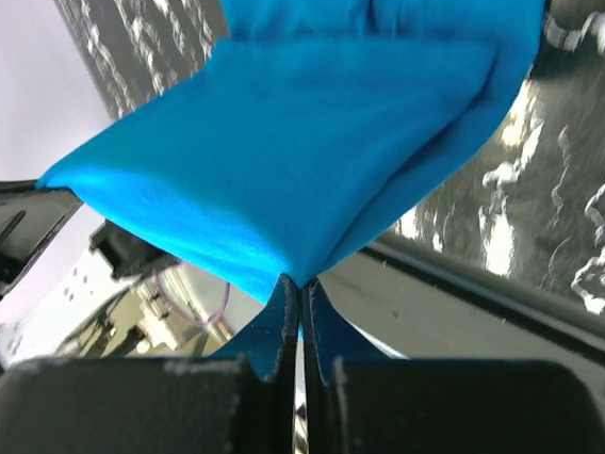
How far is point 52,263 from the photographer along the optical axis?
0.779 m

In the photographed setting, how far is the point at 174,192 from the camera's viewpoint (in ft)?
0.635

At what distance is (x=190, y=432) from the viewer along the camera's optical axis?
0.099 feet

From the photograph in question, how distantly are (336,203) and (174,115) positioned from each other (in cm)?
14.1

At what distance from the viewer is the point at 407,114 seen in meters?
0.201

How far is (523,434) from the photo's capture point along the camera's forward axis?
0.030 meters

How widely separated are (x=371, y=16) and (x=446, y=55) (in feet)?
0.184

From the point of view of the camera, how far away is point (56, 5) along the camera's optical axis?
0.612m

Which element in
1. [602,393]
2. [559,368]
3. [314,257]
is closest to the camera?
[559,368]

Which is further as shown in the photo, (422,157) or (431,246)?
(431,246)

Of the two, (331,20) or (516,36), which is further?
(331,20)

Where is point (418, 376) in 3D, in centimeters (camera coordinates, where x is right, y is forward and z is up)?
(0.9, 3.3, -1.2)

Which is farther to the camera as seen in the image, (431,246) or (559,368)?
(431,246)

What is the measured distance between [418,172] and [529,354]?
0.643 feet

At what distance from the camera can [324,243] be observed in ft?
0.493

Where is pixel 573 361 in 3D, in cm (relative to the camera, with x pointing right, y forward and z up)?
(18.3, 27.8, -9.1)

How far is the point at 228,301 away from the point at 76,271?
1.068ft

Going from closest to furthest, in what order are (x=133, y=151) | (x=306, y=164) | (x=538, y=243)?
1. (x=306, y=164)
2. (x=133, y=151)
3. (x=538, y=243)

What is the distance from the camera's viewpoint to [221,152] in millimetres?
209

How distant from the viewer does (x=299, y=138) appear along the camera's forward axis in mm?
205

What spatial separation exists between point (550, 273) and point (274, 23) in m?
0.243

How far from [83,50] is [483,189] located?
63.2 cm

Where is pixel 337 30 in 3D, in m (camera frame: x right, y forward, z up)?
(0.021, 0.255, 0.121)
